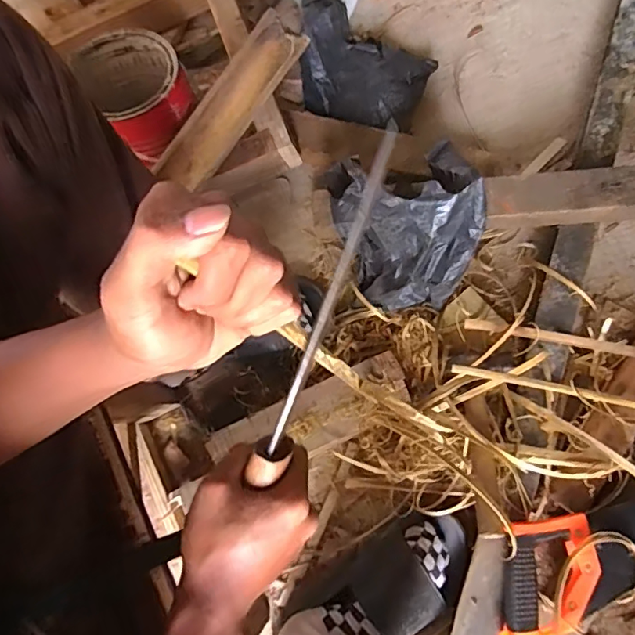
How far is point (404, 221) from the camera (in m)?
0.587
